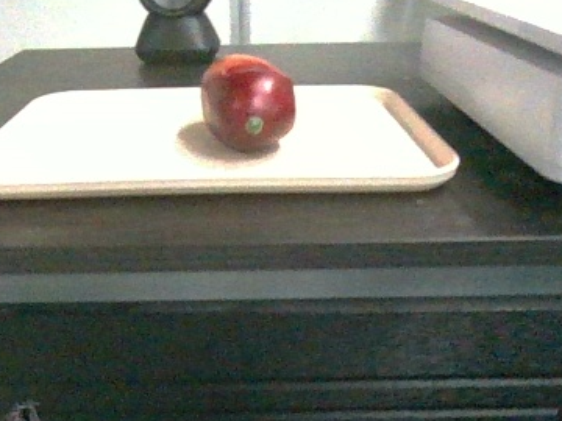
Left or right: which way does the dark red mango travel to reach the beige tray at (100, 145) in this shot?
Left.
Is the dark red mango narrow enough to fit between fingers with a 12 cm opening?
Yes.
